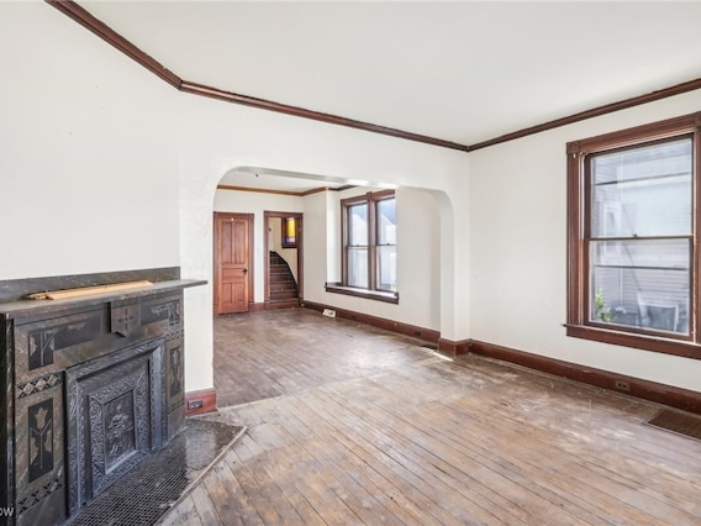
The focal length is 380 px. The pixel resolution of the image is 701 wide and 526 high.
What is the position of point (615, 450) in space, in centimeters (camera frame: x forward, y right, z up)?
(265, 179, -127)

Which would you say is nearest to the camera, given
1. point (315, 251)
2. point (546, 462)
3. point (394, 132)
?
point (546, 462)

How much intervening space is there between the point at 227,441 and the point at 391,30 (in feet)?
9.64

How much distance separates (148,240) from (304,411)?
1.86 meters

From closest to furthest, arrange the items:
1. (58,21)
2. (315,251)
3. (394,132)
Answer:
1. (58,21)
2. (394,132)
3. (315,251)

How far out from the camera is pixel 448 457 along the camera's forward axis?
2.56 metres

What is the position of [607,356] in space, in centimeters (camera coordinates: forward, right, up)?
(378, 249, -90)

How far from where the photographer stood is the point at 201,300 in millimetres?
3136

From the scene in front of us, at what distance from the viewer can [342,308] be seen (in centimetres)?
754

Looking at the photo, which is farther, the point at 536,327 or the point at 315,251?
the point at 315,251

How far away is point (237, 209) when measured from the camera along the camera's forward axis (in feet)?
27.0

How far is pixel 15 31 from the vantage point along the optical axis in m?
1.74

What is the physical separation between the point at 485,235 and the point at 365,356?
2.17 metres

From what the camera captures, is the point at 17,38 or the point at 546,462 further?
the point at 546,462

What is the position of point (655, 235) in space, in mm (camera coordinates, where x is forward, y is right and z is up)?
(3496, 2724, 247)

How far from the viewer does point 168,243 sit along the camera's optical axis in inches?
112

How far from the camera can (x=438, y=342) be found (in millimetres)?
5197

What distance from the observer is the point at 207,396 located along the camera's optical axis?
3.18 metres

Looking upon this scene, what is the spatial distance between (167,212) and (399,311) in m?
4.13

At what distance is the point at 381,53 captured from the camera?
8.71ft

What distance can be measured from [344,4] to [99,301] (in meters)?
2.04

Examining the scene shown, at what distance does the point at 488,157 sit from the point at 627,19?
100 inches

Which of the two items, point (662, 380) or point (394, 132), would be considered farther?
point (394, 132)
